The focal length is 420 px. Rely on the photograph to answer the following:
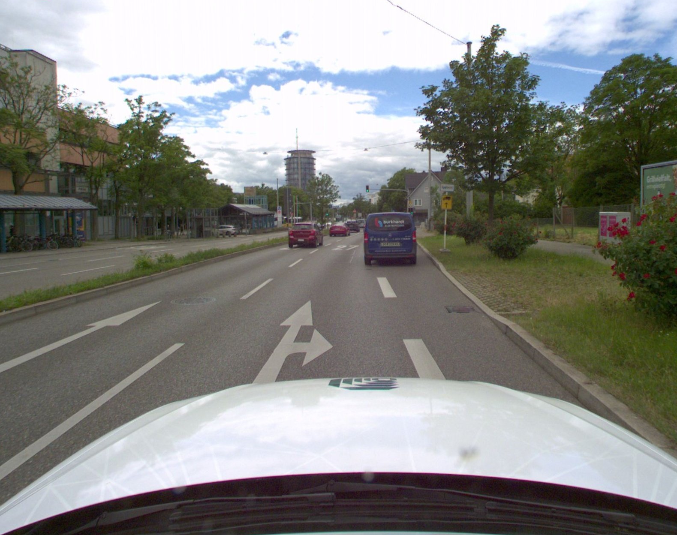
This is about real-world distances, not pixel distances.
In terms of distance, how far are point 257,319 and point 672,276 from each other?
18.4 ft

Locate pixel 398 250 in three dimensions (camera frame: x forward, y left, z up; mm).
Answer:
(13853, -2034, 592)

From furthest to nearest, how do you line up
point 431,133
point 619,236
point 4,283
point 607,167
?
point 607,167, point 431,133, point 4,283, point 619,236

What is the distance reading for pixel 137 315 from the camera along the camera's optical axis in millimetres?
7122

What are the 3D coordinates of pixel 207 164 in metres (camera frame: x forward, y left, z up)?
(60.38, 19.03, 14.97)

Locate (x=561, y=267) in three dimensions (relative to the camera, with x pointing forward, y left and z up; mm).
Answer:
(11605, -6345, 7)

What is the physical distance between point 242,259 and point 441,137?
9.25 m

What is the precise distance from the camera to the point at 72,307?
7.84m

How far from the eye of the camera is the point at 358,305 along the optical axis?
7723 millimetres

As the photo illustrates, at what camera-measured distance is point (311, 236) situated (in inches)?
942

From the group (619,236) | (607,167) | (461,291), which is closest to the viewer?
(619,236)

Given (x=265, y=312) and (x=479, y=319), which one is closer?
(x=479, y=319)

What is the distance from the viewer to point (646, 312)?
218 inches

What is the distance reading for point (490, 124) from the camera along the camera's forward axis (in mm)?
15403

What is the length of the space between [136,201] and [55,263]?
28190 millimetres

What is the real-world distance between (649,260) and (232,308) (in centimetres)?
634

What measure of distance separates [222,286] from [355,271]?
4.29 metres

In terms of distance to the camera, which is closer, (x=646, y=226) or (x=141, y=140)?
(x=646, y=226)

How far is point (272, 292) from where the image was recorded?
9.21m

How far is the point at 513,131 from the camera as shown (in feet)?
47.5

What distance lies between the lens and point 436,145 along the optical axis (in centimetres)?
1524

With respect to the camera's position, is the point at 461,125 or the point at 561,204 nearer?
the point at 461,125

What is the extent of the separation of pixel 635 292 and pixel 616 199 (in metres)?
41.6
